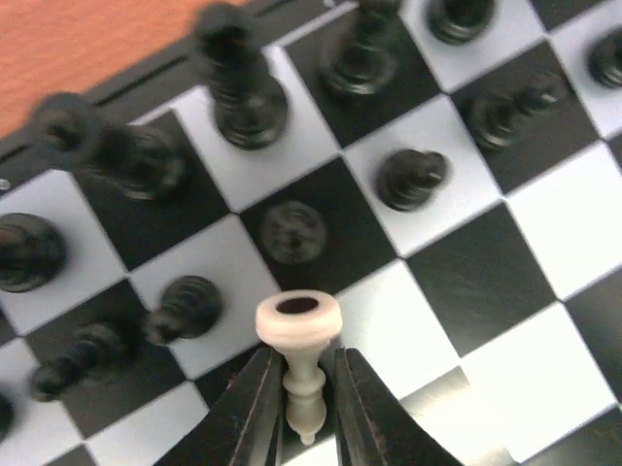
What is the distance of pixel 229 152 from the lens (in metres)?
0.097

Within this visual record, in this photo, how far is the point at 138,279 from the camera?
97mm

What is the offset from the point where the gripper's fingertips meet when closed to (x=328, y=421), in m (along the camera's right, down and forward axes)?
(0.005, 0.015, 0.004)

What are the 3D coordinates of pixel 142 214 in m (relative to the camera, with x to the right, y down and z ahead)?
(-0.042, -0.005, 0.096)

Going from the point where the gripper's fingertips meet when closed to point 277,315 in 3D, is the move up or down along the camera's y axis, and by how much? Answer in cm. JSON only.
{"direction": "up", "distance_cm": 1.7}

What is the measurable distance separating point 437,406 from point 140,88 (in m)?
0.113

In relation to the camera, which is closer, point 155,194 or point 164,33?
point 155,194

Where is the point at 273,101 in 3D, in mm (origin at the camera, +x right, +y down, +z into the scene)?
(-8, -31, 88)

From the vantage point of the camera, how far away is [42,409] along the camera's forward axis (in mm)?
97

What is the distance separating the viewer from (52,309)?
96mm

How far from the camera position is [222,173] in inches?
3.82

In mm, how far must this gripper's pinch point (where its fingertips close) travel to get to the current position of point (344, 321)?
15

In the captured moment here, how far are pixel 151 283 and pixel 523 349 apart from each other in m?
0.099

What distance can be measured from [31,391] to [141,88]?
73 millimetres

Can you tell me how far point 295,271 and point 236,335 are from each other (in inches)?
0.89

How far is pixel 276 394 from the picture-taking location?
3.49 inches

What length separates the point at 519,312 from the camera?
0.329ft

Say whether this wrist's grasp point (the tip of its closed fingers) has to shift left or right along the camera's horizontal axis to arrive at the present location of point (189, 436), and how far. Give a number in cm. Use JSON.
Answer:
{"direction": "left", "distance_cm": 1.8}

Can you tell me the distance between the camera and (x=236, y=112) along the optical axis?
0.268ft

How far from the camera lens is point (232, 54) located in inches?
2.24

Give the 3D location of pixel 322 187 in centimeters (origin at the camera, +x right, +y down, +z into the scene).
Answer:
(0.4, -1.2, 9.8)

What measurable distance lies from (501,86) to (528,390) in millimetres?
81
